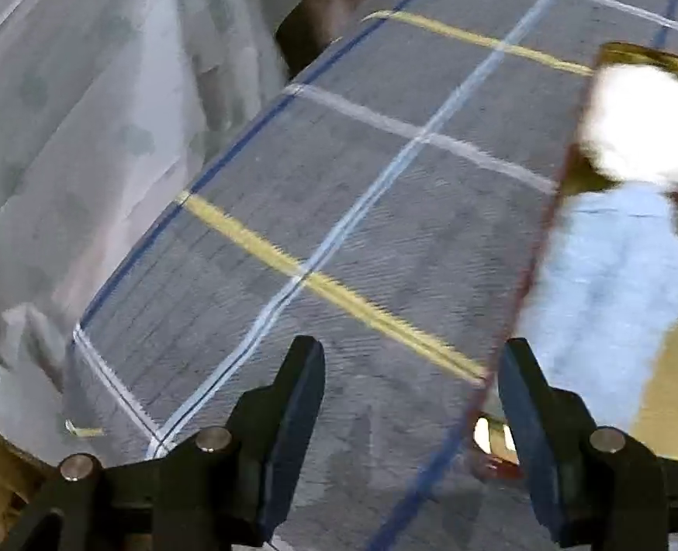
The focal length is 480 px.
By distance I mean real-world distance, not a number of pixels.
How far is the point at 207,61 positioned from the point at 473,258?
59.7cm

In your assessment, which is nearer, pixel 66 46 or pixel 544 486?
pixel 544 486

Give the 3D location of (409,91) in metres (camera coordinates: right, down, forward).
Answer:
(0.043, -0.117, 0.287)

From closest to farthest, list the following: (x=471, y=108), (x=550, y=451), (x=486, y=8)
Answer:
1. (x=550, y=451)
2. (x=471, y=108)
3. (x=486, y=8)

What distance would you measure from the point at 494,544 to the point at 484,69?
277mm

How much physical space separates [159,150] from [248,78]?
20.3 centimetres

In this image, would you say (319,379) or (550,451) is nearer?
(550,451)

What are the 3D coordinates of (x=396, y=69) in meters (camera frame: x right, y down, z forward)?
(0.037, -0.140, 0.302)

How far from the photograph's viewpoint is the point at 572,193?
0.187m

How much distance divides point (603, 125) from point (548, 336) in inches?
4.46

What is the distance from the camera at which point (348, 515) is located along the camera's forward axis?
0.556ft

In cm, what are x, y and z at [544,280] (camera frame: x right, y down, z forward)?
(8.0, 0.3, 17.4)

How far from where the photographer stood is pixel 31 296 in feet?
1.999

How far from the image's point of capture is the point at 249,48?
69.3 cm

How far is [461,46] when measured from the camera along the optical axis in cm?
30.3

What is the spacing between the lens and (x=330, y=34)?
0.753m

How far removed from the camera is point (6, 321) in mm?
573

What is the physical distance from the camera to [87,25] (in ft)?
1.654

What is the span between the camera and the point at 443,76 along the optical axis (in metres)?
0.289

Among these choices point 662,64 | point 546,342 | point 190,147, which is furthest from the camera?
point 190,147

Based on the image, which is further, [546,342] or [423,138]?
[423,138]

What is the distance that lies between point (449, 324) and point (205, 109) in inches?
24.19

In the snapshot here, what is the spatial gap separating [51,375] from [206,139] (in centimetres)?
43.4
